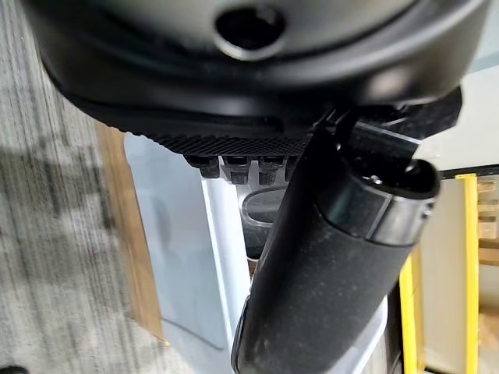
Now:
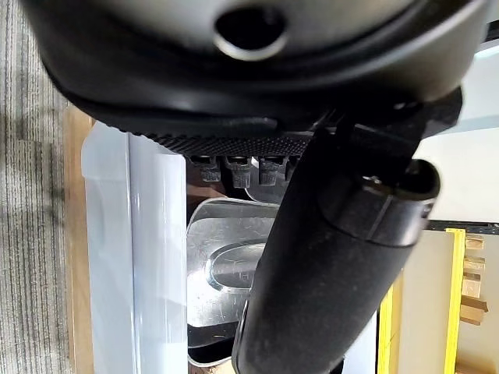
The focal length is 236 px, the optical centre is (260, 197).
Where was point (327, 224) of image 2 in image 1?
on the gripper
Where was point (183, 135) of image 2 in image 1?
on the gripper
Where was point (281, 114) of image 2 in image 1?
on the gripper
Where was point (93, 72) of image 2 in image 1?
on the gripper
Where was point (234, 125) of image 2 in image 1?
on the gripper
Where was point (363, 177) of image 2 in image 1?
on the gripper
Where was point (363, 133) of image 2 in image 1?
on the gripper
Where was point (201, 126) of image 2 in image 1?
on the gripper
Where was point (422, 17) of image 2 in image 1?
on the gripper
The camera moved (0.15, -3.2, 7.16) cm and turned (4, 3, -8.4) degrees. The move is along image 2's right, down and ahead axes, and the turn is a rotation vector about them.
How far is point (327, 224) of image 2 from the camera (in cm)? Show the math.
Same point in image 1: it moves with the camera, so can't triangulate
Depth by eye ~ 7.6 cm
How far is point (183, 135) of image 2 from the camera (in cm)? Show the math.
Same point in image 1: it moves with the camera, so can't triangulate
Depth by eye ~ 7.3 cm
